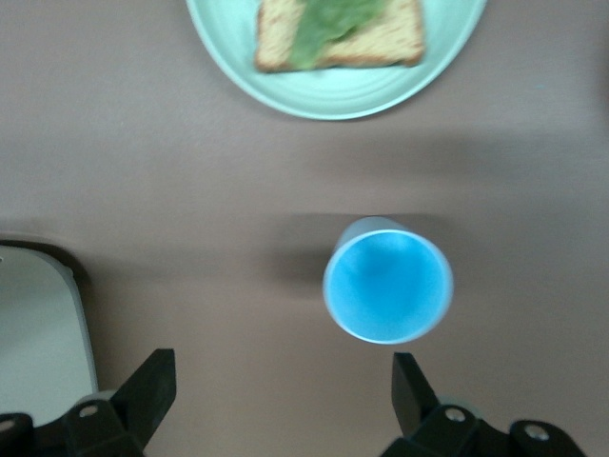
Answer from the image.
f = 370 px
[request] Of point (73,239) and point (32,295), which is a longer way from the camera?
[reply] Point (73,239).
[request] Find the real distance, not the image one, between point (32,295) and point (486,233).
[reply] About 35.9 cm.
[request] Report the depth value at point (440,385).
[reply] About 34.1 cm.
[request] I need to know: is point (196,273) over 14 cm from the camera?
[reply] Yes.
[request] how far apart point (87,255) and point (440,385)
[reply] About 34.2 cm.
